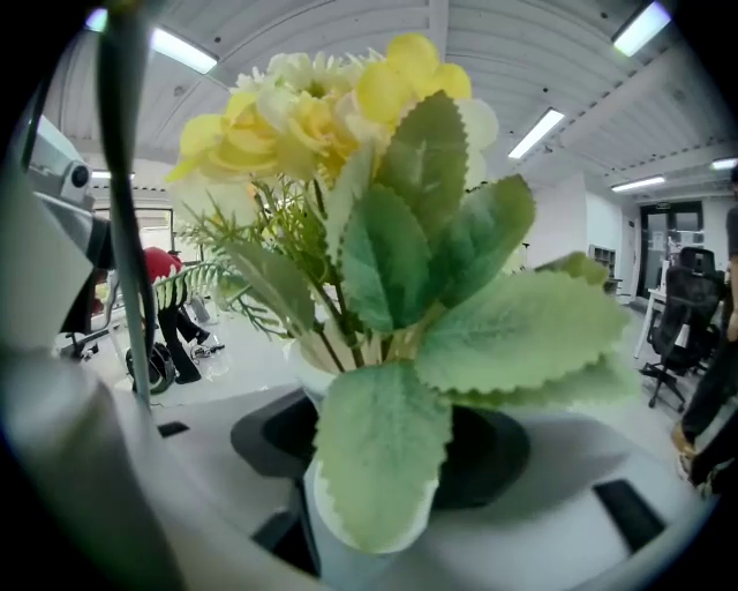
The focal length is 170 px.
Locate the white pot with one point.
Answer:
(328, 506)

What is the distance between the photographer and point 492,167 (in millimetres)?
2841
